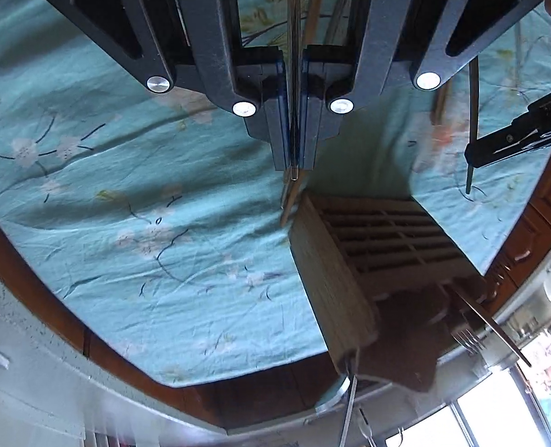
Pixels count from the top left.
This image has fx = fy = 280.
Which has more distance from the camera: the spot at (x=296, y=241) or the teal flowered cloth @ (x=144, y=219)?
the spot at (x=296, y=241)

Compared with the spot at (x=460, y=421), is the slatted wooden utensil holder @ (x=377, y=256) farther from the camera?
nope

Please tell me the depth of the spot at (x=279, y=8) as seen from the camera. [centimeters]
about 13.9 centimeters

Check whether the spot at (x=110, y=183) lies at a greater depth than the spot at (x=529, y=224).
nope

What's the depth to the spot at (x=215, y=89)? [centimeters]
about 6.8 centimeters

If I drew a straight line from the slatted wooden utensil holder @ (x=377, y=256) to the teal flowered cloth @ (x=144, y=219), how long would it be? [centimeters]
about 18.6 centimeters

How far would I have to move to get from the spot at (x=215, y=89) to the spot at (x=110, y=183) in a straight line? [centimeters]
about 16.2 centimeters

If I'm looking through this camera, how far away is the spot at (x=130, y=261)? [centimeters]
about 24.1 centimeters

